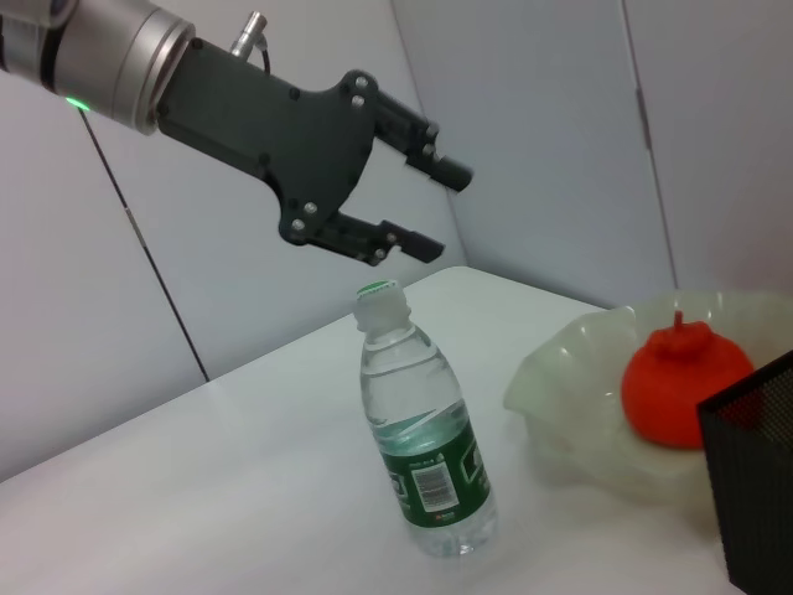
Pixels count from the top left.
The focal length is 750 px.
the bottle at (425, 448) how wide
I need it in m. 0.06 m
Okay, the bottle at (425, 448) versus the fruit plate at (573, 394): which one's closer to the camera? the bottle
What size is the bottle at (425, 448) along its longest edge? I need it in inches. 7 in
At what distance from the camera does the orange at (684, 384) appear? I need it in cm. 48 cm
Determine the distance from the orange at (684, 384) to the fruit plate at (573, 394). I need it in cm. 9 cm
